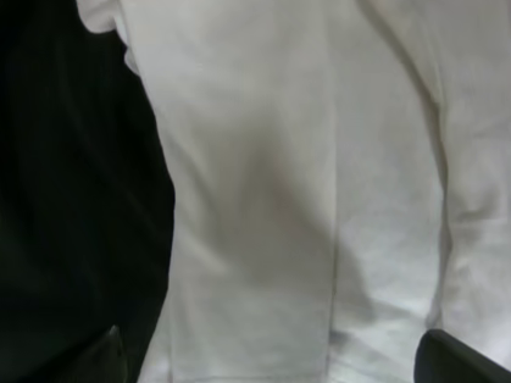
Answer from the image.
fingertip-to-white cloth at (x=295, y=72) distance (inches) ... 3.5
